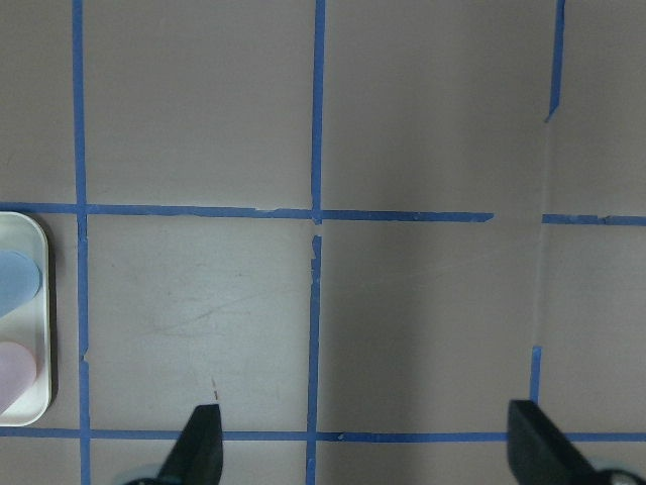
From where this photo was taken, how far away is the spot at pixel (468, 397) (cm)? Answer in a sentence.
The depth of the spot at pixel (468, 397) is 50.8 centimetres.
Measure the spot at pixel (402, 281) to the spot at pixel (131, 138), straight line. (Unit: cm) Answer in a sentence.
The real-world distance between the spot at pixel (402, 281) and the spot at pixel (131, 138) is approximately 31.4 centimetres.
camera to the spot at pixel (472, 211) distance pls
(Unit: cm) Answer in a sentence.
The camera's distance to the spot at pixel (472, 211) comes out to 49.0 centimetres.
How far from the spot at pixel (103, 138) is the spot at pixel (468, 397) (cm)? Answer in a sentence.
The direct distance between the spot at pixel (468, 397) and the spot at pixel (103, 138) works out to 46.9 centimetres.
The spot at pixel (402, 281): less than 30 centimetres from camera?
No
